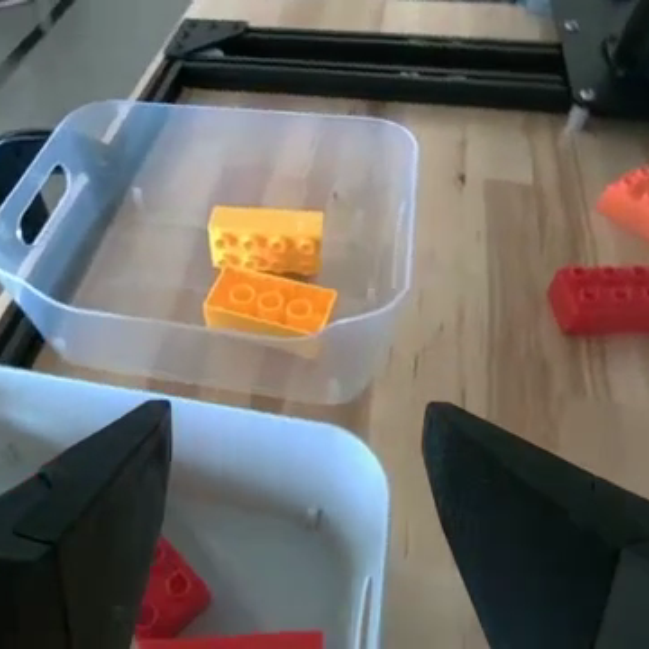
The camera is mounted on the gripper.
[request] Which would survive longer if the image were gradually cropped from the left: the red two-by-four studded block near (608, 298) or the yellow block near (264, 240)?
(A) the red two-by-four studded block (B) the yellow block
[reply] A
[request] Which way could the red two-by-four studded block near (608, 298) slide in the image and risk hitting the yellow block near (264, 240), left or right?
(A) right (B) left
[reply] B
